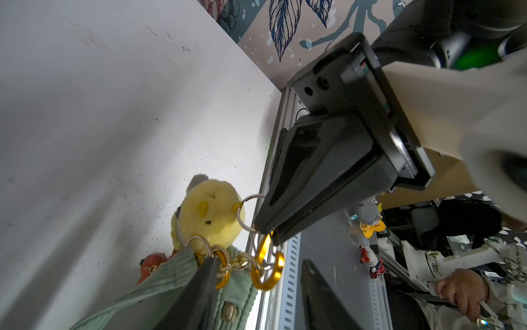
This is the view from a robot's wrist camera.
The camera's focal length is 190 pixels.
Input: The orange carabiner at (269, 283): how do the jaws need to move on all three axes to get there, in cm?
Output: right by 0.5 centimeters, then down by 1.2 centimeters, then back by 0.1 centimeters
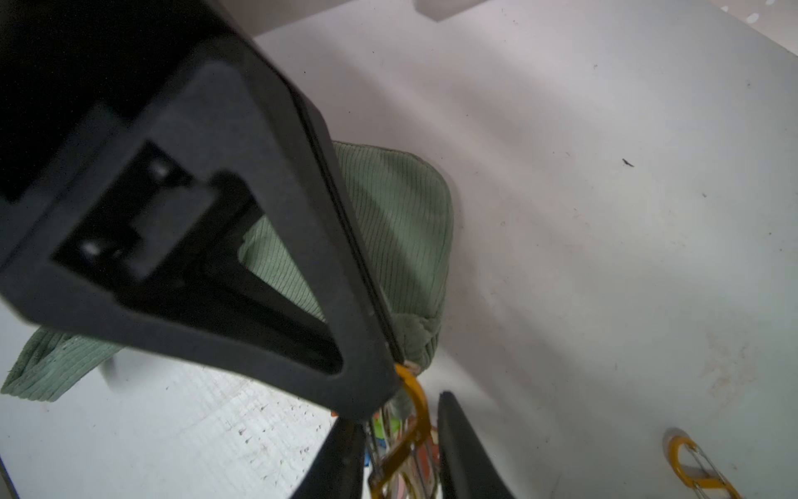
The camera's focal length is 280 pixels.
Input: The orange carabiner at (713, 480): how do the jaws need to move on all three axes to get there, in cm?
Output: right by 19.6 centimeters, then down by 11.3 centimeters, then forward by 3.5 centimeters
